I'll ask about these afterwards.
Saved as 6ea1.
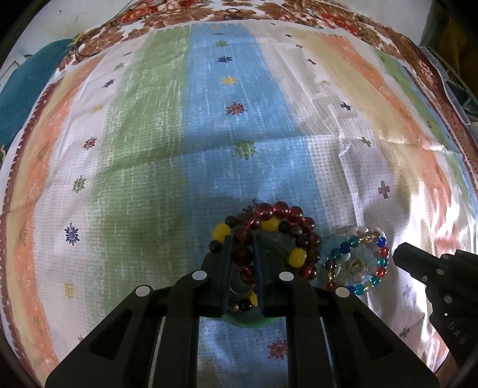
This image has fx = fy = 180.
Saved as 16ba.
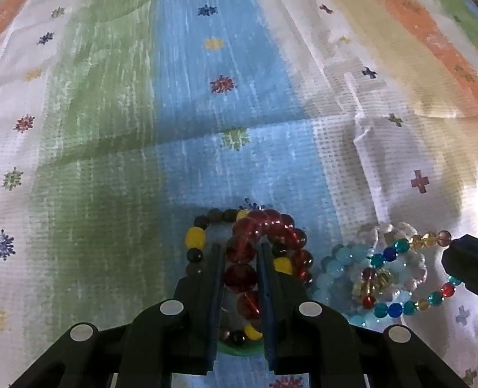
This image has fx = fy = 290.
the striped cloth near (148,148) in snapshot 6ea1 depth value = 15.9 cm
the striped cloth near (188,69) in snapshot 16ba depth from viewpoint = 23.5 cm
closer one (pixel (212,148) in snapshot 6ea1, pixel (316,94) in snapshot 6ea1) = pixel (212,148) in snapshot 6ea1
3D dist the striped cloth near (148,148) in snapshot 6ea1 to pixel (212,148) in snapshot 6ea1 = 6.5 cm
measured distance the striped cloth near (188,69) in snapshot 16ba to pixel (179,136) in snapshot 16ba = 7.0 cm
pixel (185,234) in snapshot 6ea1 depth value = 13.7 cm
